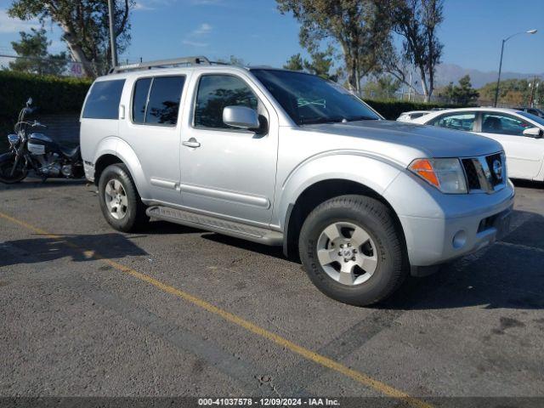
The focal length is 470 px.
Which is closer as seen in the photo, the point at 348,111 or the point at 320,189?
the point at 320,189

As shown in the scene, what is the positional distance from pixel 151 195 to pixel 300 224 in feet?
6.45

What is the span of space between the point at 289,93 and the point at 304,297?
187 centimetres

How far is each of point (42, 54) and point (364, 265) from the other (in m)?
58.8

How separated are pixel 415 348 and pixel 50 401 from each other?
2.21 metres

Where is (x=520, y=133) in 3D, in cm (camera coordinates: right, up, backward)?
(479, 135, -902)

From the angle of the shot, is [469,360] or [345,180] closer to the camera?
[469,360]

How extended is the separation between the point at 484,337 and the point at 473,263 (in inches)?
64.7

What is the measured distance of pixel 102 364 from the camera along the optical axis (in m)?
2.85

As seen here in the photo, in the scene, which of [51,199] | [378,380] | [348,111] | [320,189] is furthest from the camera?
[51,199]

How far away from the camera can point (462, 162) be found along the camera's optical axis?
3463 mm

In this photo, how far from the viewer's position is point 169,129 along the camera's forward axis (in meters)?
4.86

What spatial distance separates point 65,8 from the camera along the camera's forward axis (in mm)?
19891

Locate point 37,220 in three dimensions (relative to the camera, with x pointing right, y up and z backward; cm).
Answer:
(-317, -22, -634)

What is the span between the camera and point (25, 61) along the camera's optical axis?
1638cm

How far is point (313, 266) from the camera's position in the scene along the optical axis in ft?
12.5

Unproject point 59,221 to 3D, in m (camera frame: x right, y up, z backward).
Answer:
(-2.86, -0.23, -6.30)

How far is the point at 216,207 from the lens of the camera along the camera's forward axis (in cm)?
454

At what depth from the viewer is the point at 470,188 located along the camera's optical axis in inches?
136

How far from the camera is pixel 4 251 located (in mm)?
4992

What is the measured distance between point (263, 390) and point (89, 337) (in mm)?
1334

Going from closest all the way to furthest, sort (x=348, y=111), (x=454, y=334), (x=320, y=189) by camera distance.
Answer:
1. (x=454, y=334)
2. (x=320, y=189)
3. (x=348, y=111)

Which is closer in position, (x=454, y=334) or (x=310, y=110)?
(x=454, y=334)
